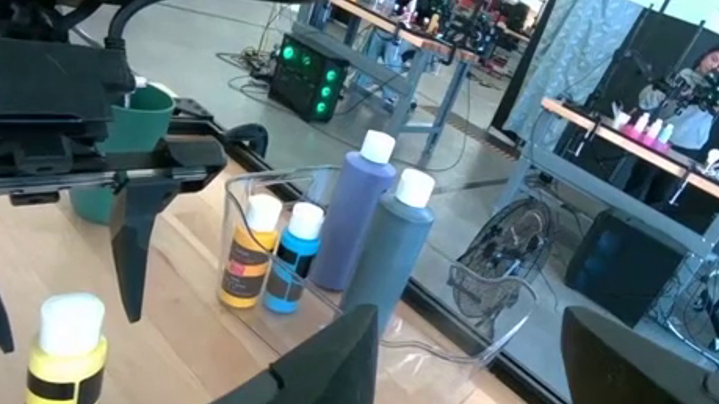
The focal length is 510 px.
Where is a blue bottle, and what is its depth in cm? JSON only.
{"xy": [299, 237], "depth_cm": 42.5}
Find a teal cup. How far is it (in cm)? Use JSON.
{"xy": [140, 126], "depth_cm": 43.4}
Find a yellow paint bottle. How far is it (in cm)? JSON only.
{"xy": [254, 241], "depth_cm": 41.4}
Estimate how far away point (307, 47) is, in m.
3.513
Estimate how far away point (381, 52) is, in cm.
369.2
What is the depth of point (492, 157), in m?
4.588
